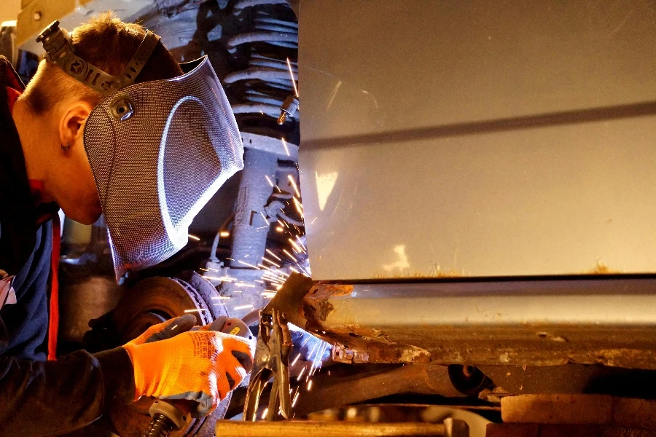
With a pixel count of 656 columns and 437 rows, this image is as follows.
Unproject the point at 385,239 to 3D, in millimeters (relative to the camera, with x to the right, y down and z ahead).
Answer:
(128, 47, 1092)

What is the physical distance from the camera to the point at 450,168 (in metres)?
1.03

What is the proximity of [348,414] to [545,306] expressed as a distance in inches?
36.0

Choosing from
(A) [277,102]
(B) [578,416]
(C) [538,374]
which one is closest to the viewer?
(B) [578,416]

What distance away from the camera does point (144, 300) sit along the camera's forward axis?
253 cm

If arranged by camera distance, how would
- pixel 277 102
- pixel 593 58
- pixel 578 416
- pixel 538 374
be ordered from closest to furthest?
pixel 593 58 → pixel 578 416 → pixel 538 374 → pixel 277 102

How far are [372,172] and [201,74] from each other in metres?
0.88

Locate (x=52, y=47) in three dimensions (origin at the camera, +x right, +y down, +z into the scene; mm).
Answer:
(-855, -531, 1539)

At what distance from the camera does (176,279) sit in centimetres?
243

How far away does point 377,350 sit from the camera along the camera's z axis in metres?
1.27

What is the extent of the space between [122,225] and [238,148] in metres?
0.48

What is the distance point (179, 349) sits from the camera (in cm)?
182

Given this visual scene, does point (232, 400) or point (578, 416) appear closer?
point (578, 416)

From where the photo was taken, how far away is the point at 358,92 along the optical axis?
1.11 meters

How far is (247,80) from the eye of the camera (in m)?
2.37

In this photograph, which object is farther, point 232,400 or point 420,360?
point 232,400

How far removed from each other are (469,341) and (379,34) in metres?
0.71

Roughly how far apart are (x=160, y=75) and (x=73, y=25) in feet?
3.13

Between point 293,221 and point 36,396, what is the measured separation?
1.35 metres

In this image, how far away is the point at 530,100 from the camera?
3.19 feet

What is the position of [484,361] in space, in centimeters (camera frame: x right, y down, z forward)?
(36, 33, 115)

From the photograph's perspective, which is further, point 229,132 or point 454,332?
point 229,132

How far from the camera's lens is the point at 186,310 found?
2.32 m
